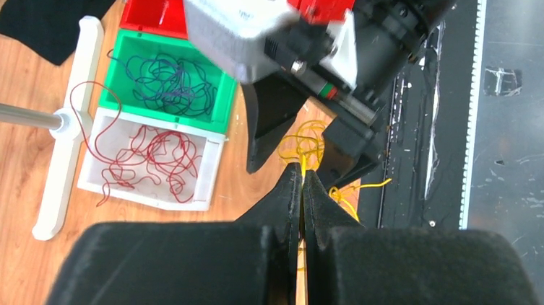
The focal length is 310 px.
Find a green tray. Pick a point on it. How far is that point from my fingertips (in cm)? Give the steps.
Where the fingertips would meet: pixel (301, 174), depth ≈ 14.9 cm
Green tray: pixel (136, 43), depth ≈ 47.5 cm
Forward = object depth − fingertip depth = 47.5 − 14.9 = 32.6 cm
Right of the fingertips ≈ -25.4 cm
Down from the fingertips ≈ -15.9 cm
Straight-line distance = √(forward² + right² + down²) = √(32.6² + (-25.4)² + (-15.9)²) = 44.3 cm
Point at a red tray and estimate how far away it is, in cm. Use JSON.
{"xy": [154, 12], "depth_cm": 51.7}
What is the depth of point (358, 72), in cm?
17.7
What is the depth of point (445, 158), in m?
0.484
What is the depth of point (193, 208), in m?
0.458
